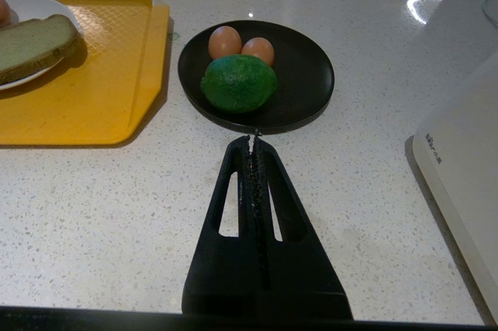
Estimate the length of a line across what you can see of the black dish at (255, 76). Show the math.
Physical size ≈ 19.7 cm
Edges: (178, 72), (333, 80)
Apparent size = √((333 - 178)² + (80 - 72)²) = 155 px
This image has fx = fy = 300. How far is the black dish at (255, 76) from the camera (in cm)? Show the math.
Depth = focal length × physical size / apparent size = 300 × 19.7 / 155 = 38.1 cm
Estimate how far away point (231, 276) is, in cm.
7.4
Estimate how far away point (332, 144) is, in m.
0.354
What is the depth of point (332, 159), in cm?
34.3
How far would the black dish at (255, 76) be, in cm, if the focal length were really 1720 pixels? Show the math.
Depth = focal length × physical size / apparent size = 1720 × 19.7 / 155 = 218.6 cm
